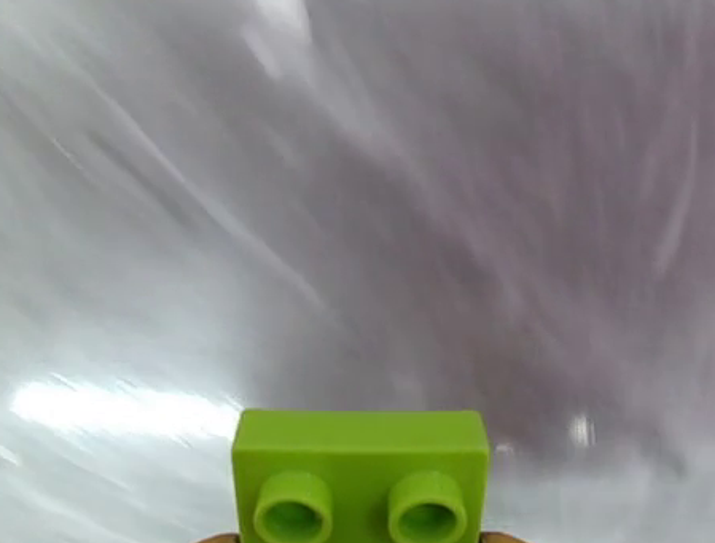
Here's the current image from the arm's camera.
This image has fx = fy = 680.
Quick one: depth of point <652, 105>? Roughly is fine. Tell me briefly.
The depth is 112 millimetres.
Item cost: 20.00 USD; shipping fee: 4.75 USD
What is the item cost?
The item cost is 20.00 USD.
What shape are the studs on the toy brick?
Round, hollow cylinders
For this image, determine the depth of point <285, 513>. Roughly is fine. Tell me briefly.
The camera is 78 millimetres from point <285, 513>.
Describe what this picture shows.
A green toy brick with two hollow studs is at the bottom edge, in front of a shiny, scuffed grey metallic surface.
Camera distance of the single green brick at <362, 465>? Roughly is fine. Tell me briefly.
Depth: 78 millimetres.
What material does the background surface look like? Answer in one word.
Metal
